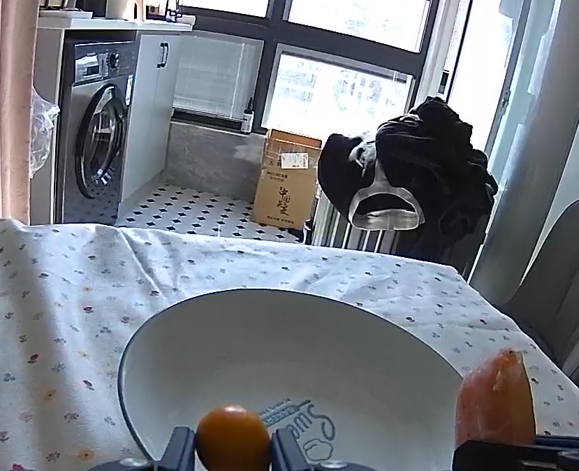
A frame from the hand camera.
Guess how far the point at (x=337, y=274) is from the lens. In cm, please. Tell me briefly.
Roughly 49.8 centimetres from the viewpoint.

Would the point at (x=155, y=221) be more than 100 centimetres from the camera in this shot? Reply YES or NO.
YES.

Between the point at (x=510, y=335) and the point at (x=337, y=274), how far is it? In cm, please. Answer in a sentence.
The distance is about 18.0 centimetres.

